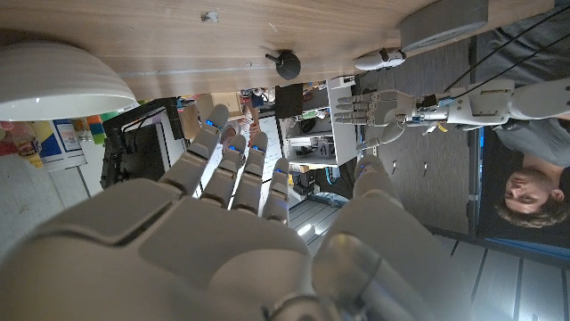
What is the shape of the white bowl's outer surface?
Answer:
The outer surface of the white bowl is rounded and curved.
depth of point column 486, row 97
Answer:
approx. 0.412 meters
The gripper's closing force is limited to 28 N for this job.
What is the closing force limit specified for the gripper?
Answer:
28 N
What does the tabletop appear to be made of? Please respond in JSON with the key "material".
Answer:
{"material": "wood"}
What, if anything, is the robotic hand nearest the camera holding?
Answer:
Nothing; it is empty.
